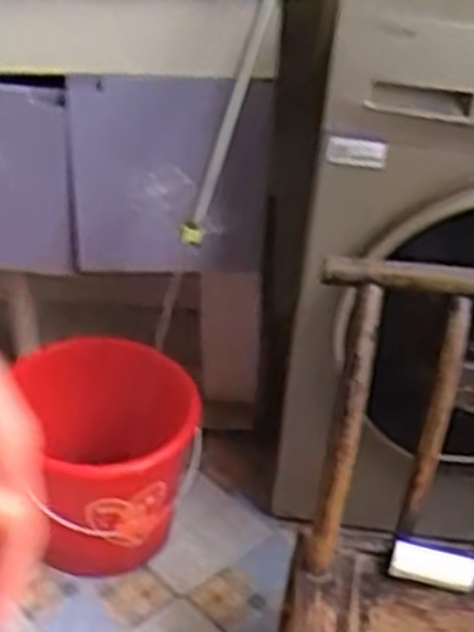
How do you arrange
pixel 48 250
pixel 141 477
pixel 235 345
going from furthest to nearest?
1. pixel 235 345
2. pixel 48 250
3. pixel 141 477

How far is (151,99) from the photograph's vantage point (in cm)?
143.6

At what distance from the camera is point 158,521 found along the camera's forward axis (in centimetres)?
153.8

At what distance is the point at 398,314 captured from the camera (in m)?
1.458

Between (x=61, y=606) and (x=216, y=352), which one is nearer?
(x=61, y=606)

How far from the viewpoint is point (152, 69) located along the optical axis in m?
1.421

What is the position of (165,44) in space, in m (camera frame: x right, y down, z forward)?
(-0.096, -0.351, 1.399)

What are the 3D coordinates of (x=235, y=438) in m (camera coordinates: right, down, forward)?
(-0.003, 0.220, 1.786)

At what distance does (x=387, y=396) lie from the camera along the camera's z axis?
1520mm

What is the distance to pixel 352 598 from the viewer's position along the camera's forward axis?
1216 millimetres

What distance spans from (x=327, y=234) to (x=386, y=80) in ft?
0.758

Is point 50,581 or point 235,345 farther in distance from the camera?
point 235,345

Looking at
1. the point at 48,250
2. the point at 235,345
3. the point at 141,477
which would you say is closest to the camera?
the point at 141,477

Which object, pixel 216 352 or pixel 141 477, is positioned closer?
pixel 141 477

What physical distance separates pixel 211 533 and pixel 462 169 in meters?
0.771

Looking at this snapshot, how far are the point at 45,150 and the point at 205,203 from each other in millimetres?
246

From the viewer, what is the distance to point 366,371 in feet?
3.876

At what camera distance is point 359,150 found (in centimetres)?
127.6

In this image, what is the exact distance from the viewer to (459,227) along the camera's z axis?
1.240m

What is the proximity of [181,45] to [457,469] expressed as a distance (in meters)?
0.662

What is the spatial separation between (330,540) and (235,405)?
0.695 m

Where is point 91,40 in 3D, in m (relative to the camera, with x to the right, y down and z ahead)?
(-0.195, -0.359, 1.408)

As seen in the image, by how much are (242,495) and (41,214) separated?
584 millimetres
